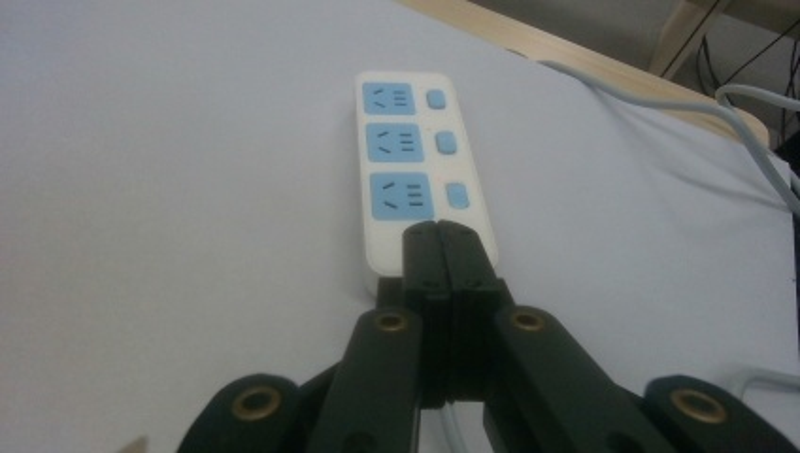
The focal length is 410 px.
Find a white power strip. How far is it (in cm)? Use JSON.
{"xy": [421, 184], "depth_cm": 23.7}
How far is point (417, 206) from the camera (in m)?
0.228
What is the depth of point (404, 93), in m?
0.281
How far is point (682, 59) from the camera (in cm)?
138.9
